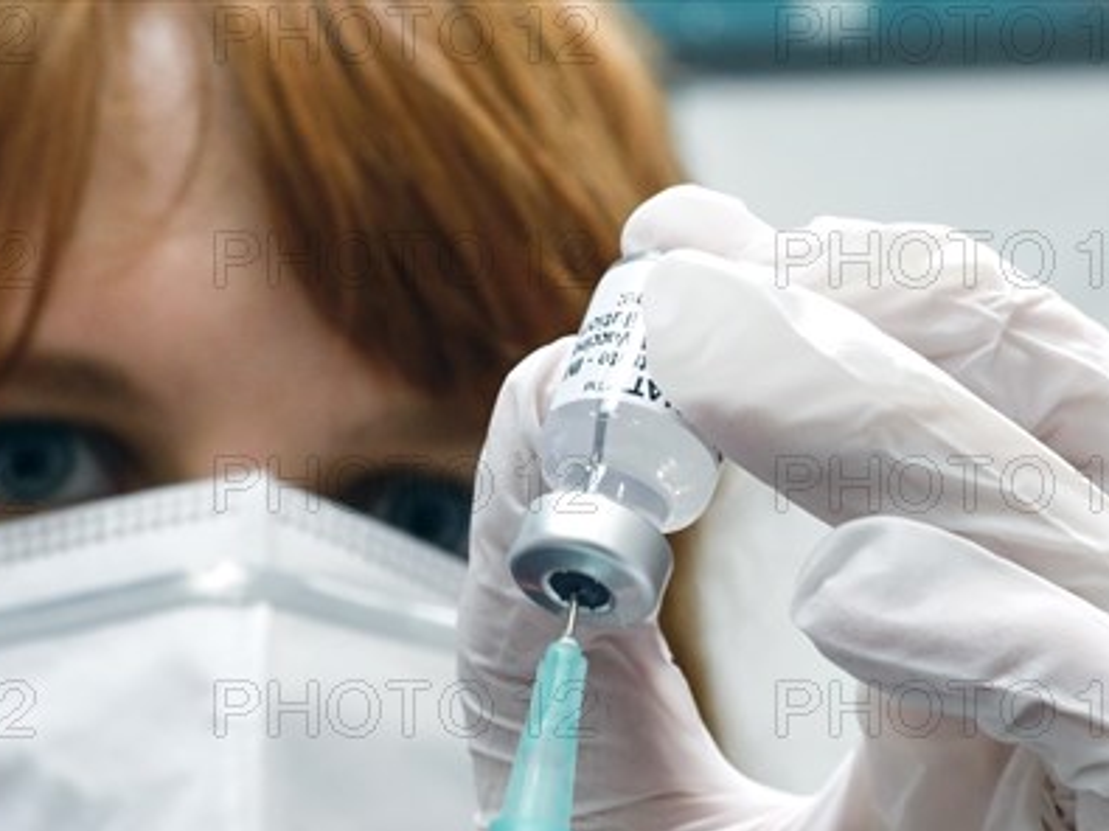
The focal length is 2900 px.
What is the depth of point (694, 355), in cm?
24.5
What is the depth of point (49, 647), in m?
0.320
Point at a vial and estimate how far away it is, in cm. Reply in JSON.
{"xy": [610, 470], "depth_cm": 24.6}
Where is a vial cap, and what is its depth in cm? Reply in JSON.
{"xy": [590, 557], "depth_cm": 23.8}
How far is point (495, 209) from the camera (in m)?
0.330
